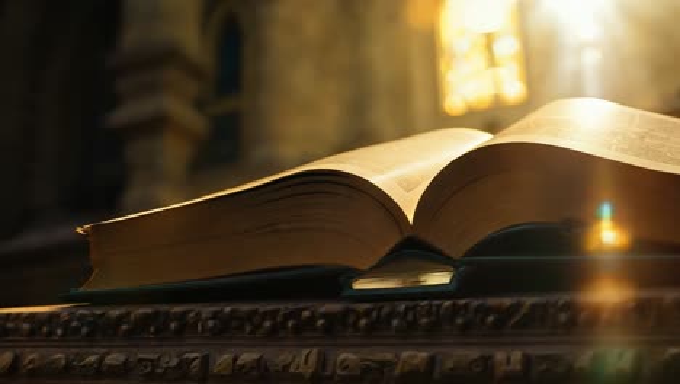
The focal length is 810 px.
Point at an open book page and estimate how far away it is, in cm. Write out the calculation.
Pixel: (378, 166)
Endpoints: (79, 230), (488, 137)
Span in pixels = sqrt((488 - 79)**2 + (230 - 137)**2) = 419 px
Actual span ~ 20.0 cm
Depth = focal length * actual span / span in pixels = 810 * 20.0 / 419 = 38.7 cm
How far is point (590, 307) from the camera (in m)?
0.268
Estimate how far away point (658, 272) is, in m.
0.279
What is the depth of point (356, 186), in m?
0.336
